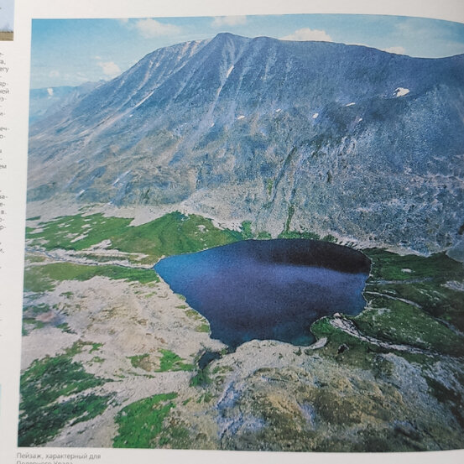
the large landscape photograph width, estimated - 0.14 meters.
